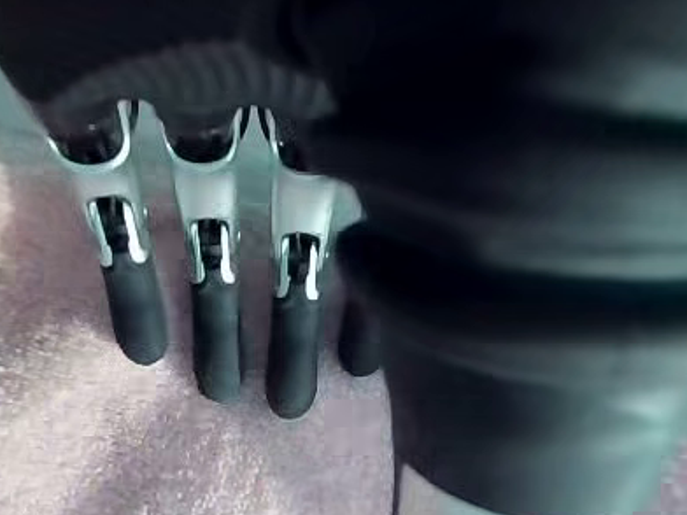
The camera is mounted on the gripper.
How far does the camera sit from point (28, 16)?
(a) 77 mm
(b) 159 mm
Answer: a
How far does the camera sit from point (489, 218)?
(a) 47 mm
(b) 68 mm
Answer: a
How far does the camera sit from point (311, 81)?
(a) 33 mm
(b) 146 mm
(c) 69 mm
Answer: c
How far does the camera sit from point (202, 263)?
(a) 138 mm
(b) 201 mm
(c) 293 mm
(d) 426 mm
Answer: a
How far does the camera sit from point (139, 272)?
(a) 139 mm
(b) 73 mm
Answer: a
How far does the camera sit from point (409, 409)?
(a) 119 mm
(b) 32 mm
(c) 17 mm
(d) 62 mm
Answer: d
